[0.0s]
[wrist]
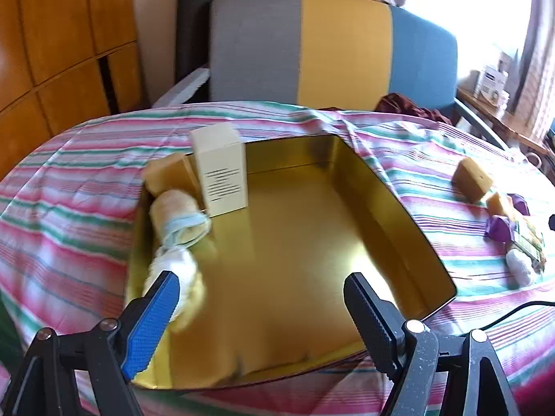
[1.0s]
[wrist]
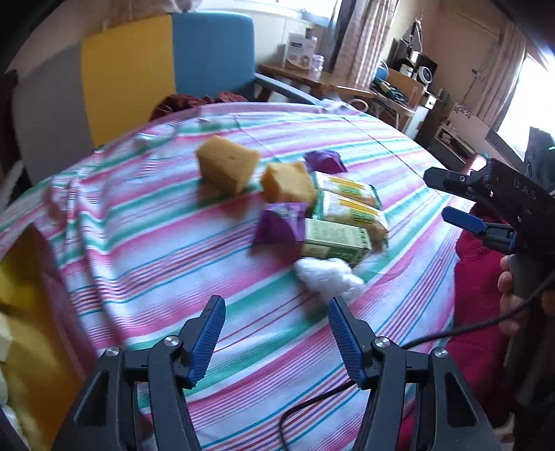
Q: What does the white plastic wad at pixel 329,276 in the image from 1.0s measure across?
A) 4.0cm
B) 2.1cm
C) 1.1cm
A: A
